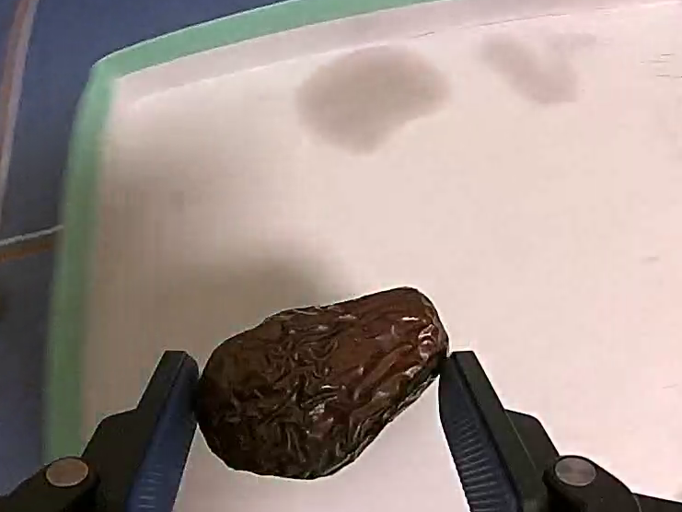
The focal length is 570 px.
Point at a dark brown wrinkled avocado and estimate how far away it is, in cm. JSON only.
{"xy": [294, 394], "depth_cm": 9.9}
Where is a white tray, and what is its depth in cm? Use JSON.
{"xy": [600, 154], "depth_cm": 18.7}
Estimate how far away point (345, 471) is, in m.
0.166
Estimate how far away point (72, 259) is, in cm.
19.7
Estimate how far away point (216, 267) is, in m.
0.206
